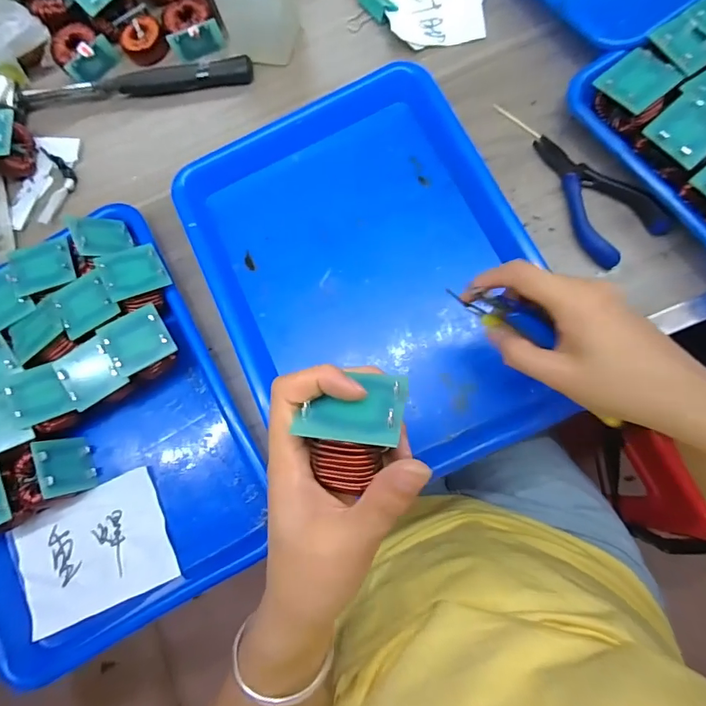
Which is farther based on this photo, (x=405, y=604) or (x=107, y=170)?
(x=107, y=170)

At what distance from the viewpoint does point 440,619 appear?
280 millimetres

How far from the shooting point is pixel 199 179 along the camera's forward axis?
38.5cm

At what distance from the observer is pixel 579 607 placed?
31.1cm

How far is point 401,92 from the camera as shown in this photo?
14.81 inches

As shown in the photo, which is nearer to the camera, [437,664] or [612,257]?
[437,664]

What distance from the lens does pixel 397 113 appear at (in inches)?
14.87

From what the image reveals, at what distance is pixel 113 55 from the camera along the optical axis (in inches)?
17.50

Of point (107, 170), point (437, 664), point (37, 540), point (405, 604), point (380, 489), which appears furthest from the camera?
point (107, 170)

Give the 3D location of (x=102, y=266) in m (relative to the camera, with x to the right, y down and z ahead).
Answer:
(-0.201, -0.069, 0.344)

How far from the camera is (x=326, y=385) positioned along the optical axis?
0.187 m

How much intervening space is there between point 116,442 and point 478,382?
0.320m

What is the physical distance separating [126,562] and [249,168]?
0.354 metres

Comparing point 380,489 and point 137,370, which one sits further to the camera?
point 137,370

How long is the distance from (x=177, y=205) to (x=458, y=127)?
25.3cm

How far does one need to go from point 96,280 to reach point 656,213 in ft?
1.496

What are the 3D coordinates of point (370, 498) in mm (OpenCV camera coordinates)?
(7, 59, 173)

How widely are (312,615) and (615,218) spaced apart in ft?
1.237

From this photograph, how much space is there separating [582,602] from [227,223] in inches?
16.58

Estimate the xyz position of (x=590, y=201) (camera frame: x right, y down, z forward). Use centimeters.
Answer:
(20.4, -13.0, 36.7)

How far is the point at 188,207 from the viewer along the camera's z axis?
384mm

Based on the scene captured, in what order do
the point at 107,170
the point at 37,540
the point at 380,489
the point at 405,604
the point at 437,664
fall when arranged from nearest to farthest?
the point at 380,489 < the point at 437,664 < the point at 405,604 < the point at 37,540 < the point at 107,170

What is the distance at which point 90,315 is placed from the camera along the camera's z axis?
347 millimetres
